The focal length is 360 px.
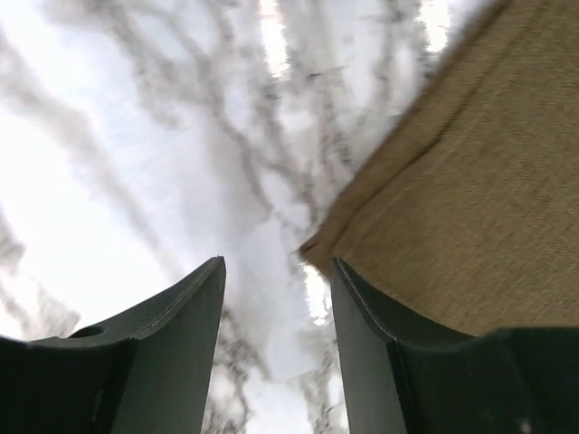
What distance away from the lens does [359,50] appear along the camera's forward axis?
151 millimetres

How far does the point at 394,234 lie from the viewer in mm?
171

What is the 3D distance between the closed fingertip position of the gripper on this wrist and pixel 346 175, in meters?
0.05

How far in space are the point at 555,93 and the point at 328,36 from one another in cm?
10.0

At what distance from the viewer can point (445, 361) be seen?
0.144 feet

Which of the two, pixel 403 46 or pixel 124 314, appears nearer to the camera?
pixel 124 314

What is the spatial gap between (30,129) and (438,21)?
0.630 feet

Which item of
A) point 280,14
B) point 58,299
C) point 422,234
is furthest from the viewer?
point 58,299

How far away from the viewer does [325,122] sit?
16.0 cm

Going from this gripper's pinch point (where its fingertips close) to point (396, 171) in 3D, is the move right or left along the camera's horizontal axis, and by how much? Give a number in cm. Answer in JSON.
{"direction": "right", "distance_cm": 5.5}

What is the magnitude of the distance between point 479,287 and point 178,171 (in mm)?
158

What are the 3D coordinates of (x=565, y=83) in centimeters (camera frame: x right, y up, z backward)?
(11.5, 5.8, -14.8)

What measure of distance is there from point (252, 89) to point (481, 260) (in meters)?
0.14

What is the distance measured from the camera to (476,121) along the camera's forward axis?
0.15 metres

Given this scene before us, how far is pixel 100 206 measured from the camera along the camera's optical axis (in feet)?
0.58

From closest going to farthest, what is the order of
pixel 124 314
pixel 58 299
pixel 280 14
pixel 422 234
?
pixel 124 314
pixel 280 14
pixel 422 234
pixel 58 299

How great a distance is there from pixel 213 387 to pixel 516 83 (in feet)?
0.71

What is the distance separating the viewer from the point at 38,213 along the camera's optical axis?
0.18 m

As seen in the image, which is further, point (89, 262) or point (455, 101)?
point (89, 262)

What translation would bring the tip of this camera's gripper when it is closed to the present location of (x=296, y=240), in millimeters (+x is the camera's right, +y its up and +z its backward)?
(9, 9, -28)

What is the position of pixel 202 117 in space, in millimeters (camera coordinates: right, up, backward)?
(-41, 48, -162)

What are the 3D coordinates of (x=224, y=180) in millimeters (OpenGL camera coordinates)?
(-32, 20, -170)

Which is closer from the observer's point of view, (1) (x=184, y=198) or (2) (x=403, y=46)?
(2) (x=403, y=46)

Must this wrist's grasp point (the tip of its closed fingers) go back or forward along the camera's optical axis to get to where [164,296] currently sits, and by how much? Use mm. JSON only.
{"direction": "back", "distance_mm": 48}

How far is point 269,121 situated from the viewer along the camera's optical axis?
0.16m

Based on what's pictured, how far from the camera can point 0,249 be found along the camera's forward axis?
187mm

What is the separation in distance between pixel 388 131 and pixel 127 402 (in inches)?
5.59
